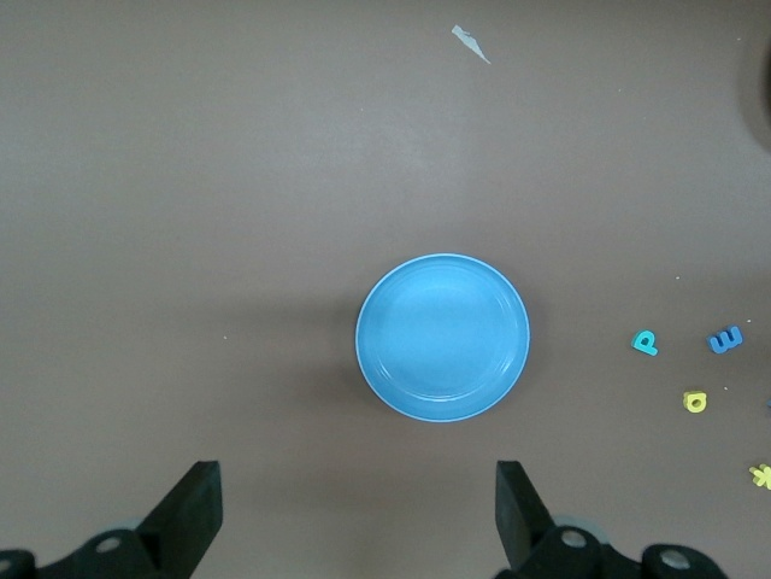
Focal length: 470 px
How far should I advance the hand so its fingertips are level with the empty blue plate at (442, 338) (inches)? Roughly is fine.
15
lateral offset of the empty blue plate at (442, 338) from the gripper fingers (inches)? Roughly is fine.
3 right
